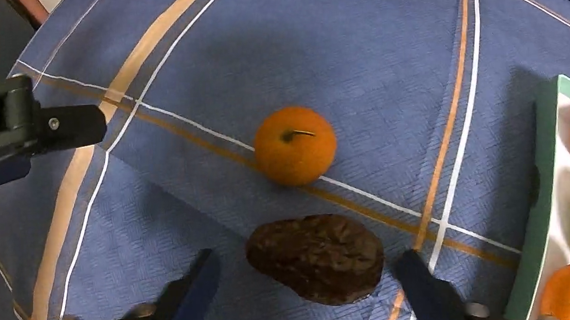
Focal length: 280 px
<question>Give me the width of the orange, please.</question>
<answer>3.6 cm</answer>
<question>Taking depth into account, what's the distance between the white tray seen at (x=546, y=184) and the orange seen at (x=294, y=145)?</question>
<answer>12.3 cm</answer>
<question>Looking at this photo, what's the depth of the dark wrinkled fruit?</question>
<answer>10.1 cm</answer>
